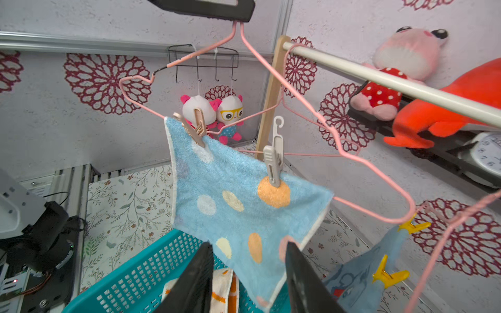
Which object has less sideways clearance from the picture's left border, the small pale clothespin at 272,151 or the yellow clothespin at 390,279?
The small pale clothespin.

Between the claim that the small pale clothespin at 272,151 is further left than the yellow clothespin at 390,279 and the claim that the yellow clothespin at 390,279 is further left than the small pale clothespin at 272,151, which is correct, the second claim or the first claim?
The first claim.

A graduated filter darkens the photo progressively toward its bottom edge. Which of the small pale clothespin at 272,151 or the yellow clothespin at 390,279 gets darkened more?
The yellow clothespin.

